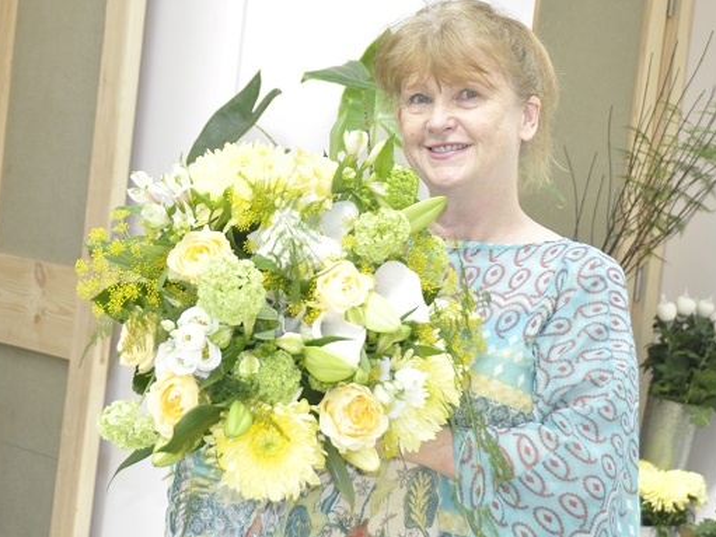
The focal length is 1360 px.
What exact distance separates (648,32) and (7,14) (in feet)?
8.85

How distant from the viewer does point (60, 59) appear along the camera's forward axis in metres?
2.85

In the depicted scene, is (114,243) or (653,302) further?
(653,302)

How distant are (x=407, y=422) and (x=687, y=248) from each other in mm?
3765

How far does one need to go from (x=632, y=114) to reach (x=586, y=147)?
0.25 metres

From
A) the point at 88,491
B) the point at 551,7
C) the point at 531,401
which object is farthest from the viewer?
the point at 551,7

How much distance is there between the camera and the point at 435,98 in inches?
71.7

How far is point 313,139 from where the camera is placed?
7.80 feet

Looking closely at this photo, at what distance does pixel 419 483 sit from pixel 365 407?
0.37 metres

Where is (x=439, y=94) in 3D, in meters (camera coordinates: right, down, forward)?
(0.11, -0.23, 1.81)

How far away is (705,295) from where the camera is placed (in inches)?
193

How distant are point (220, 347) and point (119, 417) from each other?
179 mm

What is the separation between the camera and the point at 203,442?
1.45 m

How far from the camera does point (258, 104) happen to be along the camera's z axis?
231 centimetres

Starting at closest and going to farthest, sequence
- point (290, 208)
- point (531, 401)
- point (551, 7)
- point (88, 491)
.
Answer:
point (290, 208)
point (531, 401)
point (88, 491)
point (551, 7)

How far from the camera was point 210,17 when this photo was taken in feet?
7.77

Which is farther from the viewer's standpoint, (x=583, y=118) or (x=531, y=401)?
(x=583, y=118)

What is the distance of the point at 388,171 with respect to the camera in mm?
1544

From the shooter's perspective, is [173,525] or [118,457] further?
[118,457]

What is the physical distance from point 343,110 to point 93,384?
776mm

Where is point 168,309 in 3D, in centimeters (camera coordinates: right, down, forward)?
(-20, 4, 145)

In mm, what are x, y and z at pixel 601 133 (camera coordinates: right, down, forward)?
(888, -490, 4942)

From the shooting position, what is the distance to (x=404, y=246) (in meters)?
1.49
